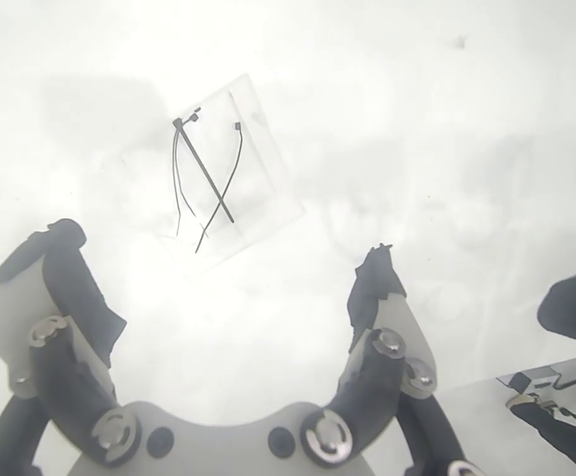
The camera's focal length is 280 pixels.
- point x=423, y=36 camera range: 9.0 in
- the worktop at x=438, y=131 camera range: 10.5 in
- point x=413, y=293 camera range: 13.6 in
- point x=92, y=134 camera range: 6.3 in
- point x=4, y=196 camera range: 5.9 in
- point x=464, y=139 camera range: 11.1 in
